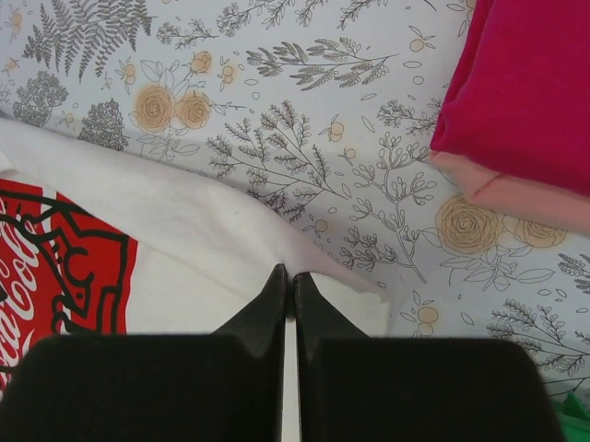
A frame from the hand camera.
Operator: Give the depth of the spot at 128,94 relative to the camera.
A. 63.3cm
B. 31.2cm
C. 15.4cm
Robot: B
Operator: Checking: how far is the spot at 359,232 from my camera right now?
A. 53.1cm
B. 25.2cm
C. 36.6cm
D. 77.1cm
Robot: B
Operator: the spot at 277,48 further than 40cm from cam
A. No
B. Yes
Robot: A
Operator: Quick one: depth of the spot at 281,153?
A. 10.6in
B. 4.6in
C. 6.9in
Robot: A
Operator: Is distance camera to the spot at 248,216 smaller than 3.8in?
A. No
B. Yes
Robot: A
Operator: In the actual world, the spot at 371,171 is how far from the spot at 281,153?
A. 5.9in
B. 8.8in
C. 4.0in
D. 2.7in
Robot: D
